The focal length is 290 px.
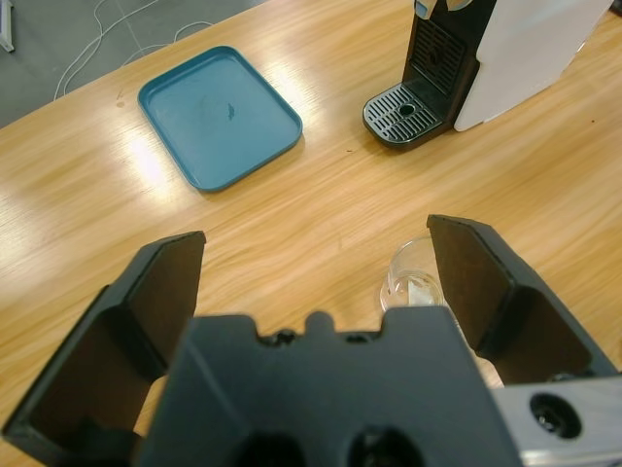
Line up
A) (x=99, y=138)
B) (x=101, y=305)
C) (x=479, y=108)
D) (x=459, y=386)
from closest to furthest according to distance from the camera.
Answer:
(x=459, y=386)
(x=101, y=305)
(x=479, y=108)
(x=99, y=138)

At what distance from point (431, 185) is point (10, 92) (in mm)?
2592

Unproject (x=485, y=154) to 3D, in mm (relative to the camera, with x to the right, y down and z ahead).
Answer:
(210, -122, 360)

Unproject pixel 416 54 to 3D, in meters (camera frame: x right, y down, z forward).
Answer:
(0.114, -0.227, 0.330)

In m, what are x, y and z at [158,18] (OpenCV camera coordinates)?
(-1.007, -1.480, 1.799)

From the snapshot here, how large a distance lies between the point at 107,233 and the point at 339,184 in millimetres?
299

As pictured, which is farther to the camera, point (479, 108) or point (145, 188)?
point (145, 188)

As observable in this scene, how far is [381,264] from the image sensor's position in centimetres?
32.0

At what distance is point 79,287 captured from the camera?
33.9cm

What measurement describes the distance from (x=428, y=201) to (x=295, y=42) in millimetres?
345

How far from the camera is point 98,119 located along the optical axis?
437 millimetres

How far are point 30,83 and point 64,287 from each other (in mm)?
2260

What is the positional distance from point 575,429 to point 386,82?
46.6 cm

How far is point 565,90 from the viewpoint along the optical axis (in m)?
0.386

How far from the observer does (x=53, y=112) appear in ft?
1.477

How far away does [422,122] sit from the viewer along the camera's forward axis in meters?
0.354

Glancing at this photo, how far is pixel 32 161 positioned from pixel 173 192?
0.244 meters

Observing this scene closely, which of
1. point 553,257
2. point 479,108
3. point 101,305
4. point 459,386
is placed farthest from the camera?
point 479,108

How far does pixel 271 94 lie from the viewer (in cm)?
42.0

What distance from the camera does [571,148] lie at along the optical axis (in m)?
0.353

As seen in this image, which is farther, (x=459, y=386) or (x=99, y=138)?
(x=99, y=138)

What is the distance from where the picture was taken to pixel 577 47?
1.091 ft

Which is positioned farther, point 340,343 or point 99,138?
point 99,138
